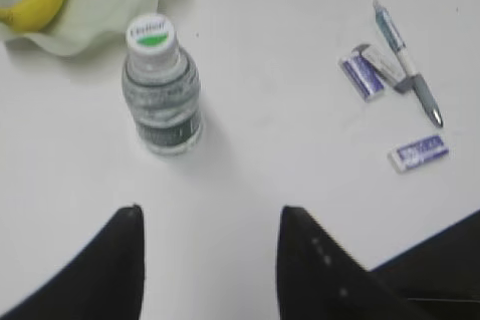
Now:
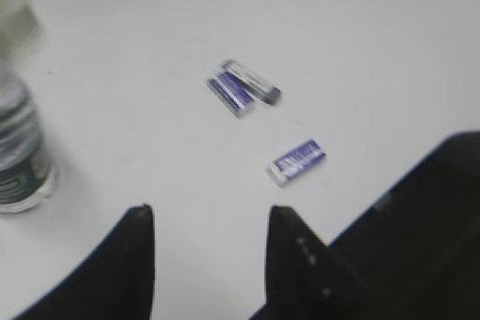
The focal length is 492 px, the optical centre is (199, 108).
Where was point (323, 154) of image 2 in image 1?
[446, 151]
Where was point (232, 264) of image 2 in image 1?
[343, 233]
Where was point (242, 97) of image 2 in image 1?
[373, 83]
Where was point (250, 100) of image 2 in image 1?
[380, 87]
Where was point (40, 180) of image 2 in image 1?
[191, 133]
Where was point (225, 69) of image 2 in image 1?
[359, 53]
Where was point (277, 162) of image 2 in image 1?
[399, 150]
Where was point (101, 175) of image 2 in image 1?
[235, 136]
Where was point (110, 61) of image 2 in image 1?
[251, 30]
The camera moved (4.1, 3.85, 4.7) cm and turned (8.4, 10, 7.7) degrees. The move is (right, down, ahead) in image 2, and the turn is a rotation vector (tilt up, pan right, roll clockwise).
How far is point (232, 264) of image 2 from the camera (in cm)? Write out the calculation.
Same point in image 1: (343, 233)
Lens distortion: small
Corrected for the turn = (343, 233) rotated by (-8.4, -10, -7.7) degrees = (278, 291)
Disparity in x = 278 - 232 = 46 px
Pixels from centre = 278 - 199 = 79 px
Depth = (focal length * move right - pixels from centre * move ahead) / disparity = (492 * 4.1 - 79 * 4.7) / 46 = (2017.2 - 371.3) / 46 = 1645.9 / 46 = 35.8 cm
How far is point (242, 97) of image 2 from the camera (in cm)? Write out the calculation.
Same point in image 1: (373, 83)
Lens distortion: small
Corrected for the turn = (373, 83) rotated by (-8.4, -10, -7.7) degrees = (281, 138)
Disparity in y = 138 - 97 = 41 px
Pixels from centre = 138 - 108 = 30 px
Depth = (focal length * move down - pixels from centre * move ahead) / disparity = (492 * 3.85 - 30 * 4.7) / 41 = (1894.2 - 141) / 41 = 1753.2 / 41 = 42.8 cm
